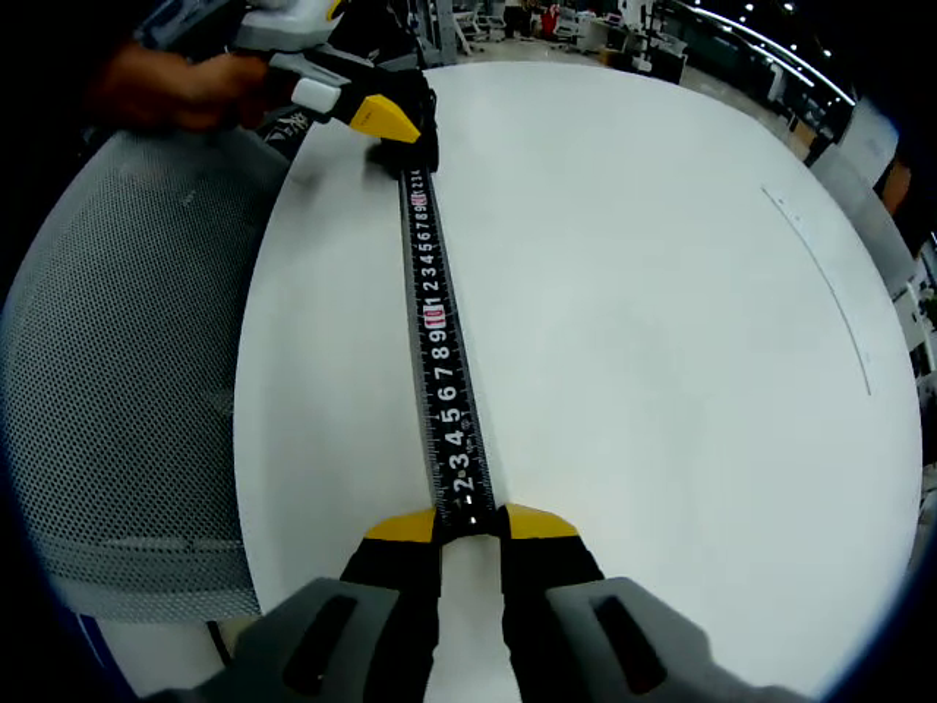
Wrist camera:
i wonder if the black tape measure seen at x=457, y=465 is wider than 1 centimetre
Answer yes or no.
Yes.
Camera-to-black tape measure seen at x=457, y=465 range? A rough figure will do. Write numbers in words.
Twelve centimetres.
